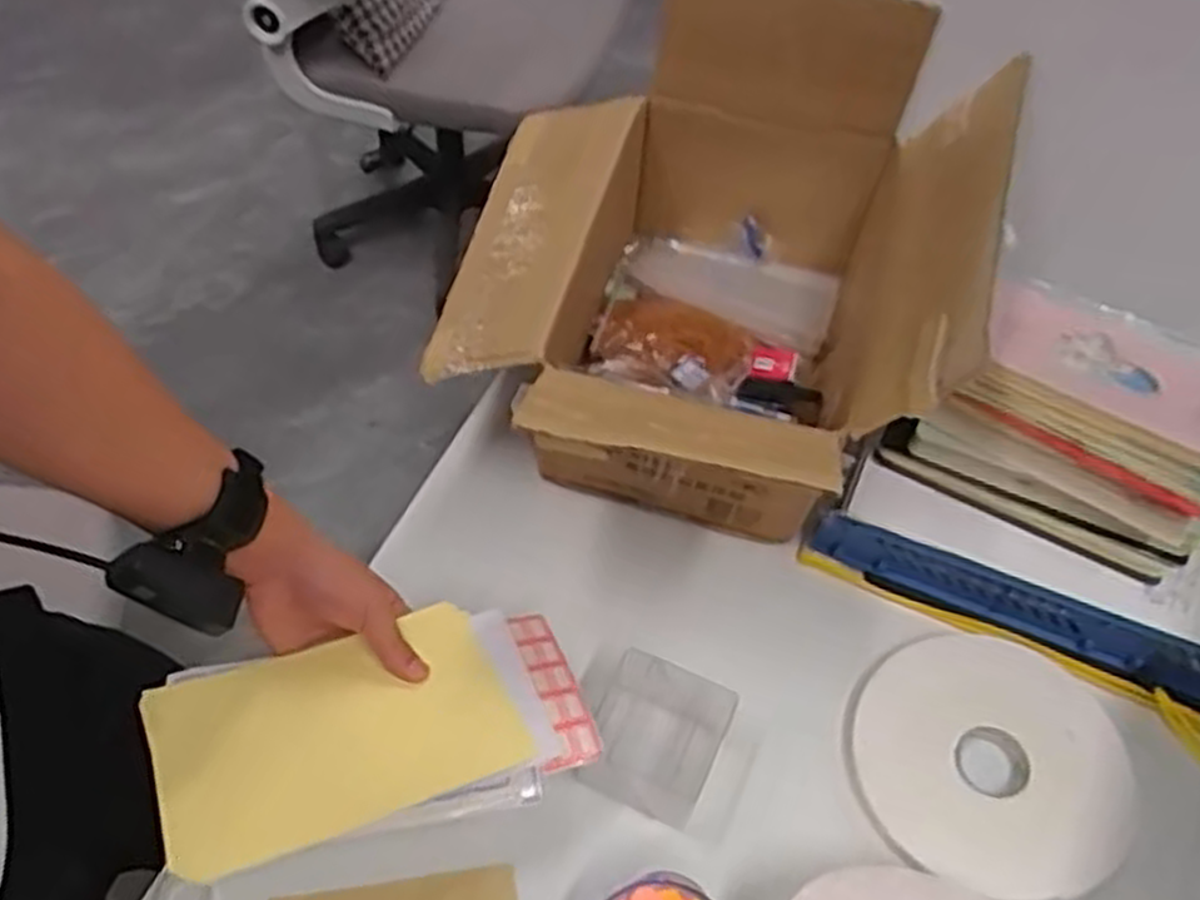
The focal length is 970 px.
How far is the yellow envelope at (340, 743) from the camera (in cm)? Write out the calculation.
Edges: (156, 797), (501, 677)
True size ≈ 22.1 cm
Size in the image = √((501 - 156)² + (797 - 677)²) = 365 px
Distance from the camera = focal length · true size / size in the image = 970 · 22.1 / 365 = 58.7 cm
